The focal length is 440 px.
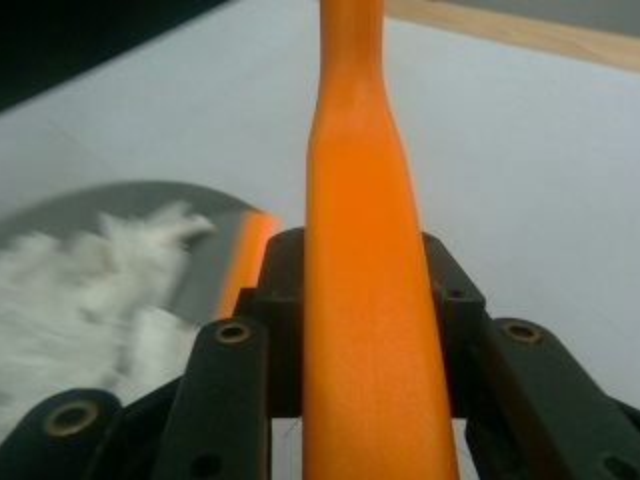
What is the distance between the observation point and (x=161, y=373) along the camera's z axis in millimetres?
200

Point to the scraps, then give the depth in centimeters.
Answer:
(59, 301), 23.4 centimeters

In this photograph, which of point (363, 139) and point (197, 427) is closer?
point (197, 427)

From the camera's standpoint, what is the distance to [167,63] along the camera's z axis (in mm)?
411

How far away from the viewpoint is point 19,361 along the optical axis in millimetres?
211

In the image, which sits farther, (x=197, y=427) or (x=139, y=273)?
(x=139, y=273)

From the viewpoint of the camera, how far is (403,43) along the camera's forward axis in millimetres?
383

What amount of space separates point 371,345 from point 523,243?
0.606 ft

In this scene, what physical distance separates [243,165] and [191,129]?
69 millimetres

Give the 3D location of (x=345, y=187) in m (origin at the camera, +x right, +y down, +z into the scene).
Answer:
(0.005, -0.011, 0.090)

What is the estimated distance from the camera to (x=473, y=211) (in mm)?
245

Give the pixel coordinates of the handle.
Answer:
[365, 249]

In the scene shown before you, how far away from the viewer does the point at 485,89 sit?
324 mm

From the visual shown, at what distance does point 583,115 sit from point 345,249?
0.28 meters

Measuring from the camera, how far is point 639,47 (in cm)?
37.4

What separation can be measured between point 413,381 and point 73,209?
0.28 metres

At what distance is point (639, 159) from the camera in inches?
10.18

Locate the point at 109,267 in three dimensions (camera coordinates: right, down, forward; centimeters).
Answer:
(-12.1, 1.6, 24.7)

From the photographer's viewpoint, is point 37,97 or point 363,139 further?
point 37,97
